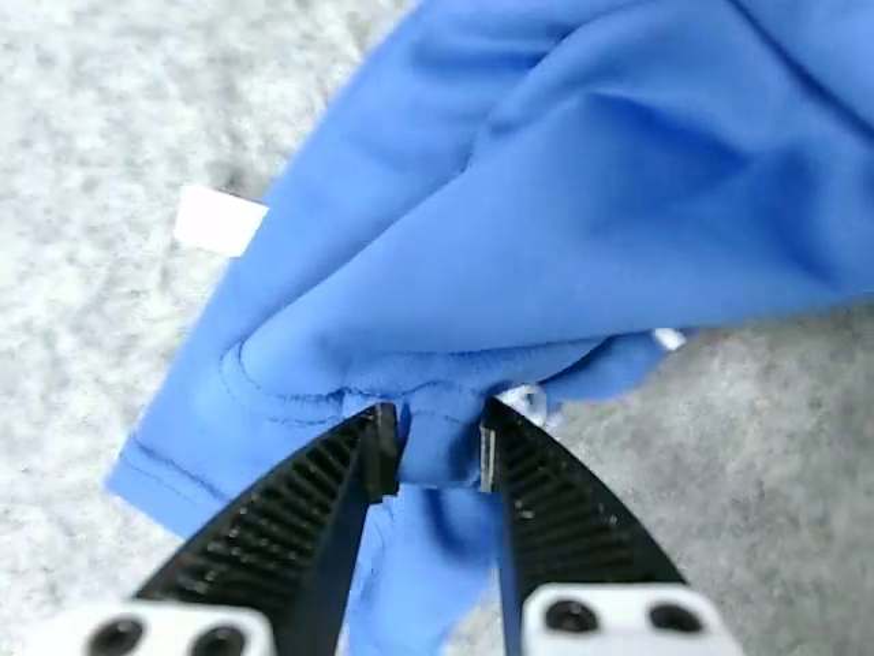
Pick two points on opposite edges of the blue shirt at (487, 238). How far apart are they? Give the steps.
Real size ≈ 9.8 cm
Endpoints: (352, 75), (615, 394)
Size in the image = sqrt((615 - 352)^2 + (394 - 75)^2) = 413 px
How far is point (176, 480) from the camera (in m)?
0.16
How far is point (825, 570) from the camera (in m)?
0.16
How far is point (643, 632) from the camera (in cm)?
7.1
